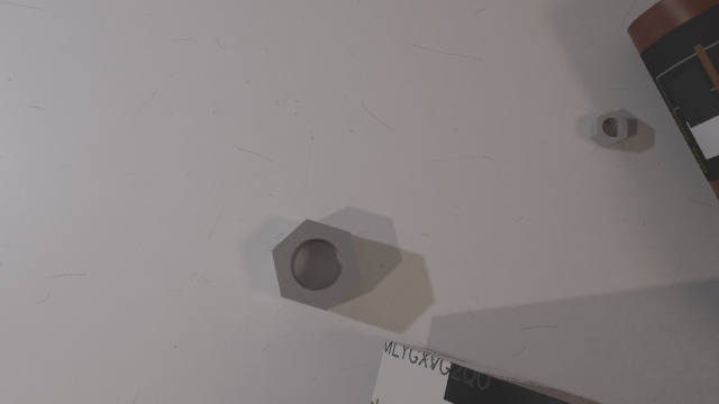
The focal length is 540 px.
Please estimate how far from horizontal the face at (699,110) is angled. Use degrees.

75°

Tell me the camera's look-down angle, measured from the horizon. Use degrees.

80°

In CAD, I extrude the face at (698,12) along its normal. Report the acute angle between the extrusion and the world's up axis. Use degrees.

36°

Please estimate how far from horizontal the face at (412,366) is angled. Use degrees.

54°

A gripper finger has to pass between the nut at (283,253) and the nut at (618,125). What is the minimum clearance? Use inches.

5 inches

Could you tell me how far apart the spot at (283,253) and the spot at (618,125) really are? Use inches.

7 inches

